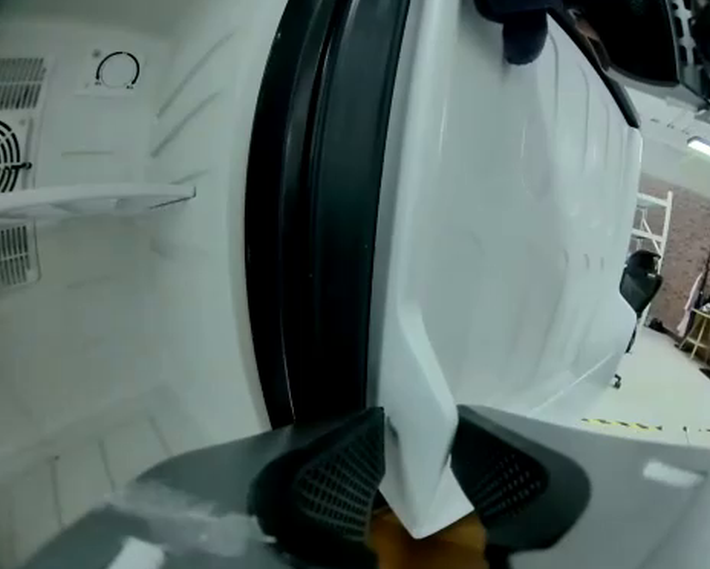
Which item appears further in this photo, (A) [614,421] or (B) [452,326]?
(A) [614,421]

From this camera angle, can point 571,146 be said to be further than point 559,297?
No

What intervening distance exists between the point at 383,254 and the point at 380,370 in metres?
0.055

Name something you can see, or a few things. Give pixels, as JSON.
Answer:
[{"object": "wire shelf", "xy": [69, 198]}]

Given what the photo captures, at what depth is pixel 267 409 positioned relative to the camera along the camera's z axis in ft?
0.461

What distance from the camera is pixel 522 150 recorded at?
110 mm

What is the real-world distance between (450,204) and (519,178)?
0.200 feet

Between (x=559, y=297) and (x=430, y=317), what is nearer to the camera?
(x=430, y=317)

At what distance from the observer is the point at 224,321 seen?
4.78 inches

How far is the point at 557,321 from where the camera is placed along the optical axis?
174 millimetres

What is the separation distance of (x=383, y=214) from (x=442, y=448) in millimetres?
97

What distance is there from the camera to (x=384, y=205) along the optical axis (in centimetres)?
9.2

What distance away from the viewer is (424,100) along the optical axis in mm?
73

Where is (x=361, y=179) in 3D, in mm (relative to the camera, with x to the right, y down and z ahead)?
(2, -45, 96)

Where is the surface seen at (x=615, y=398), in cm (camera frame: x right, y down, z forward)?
(172.7, 80.7, 83.7)

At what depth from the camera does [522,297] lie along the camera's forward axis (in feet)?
0.480

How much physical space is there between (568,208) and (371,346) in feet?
0.645

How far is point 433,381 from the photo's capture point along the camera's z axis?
79 millimetres
